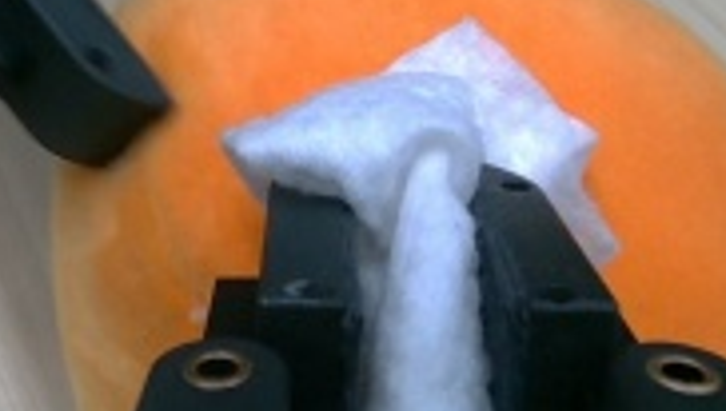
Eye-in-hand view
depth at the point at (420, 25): 11.8 cm
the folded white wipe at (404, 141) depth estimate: 9.2 cm
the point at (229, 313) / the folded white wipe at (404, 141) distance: 2.6 cm
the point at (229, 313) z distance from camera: 8.4 cm
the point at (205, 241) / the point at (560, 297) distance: 4.3 cm
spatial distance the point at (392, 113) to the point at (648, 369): 3.8 cm
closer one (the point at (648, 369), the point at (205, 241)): the point at (648, 369)
